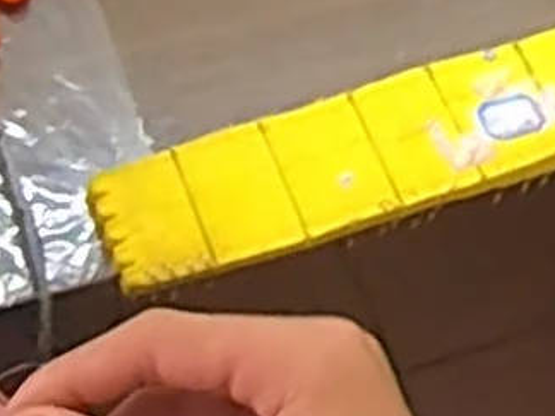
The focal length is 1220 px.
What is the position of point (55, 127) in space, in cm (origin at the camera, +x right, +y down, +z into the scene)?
(-10.4, -3.8, 56.6)

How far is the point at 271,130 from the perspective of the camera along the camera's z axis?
0.552m

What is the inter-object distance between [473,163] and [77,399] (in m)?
0.309

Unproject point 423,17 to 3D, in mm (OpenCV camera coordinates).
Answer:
(72, -94, 611)

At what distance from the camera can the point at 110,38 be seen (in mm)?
584

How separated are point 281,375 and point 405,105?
1.006 feet

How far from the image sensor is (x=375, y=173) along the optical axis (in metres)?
0.552

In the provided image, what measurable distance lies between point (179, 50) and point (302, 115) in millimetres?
74

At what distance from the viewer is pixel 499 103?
1.892 feet

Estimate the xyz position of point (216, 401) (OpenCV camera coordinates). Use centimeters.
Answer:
(-1.6, 5.1, 32.5)

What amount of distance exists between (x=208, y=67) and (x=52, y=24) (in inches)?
3.13

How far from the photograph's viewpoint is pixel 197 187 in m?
0.537

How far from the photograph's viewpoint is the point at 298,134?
0.554 meters

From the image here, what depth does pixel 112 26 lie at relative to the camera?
0.587 meters

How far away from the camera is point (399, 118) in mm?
566

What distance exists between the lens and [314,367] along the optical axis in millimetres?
280
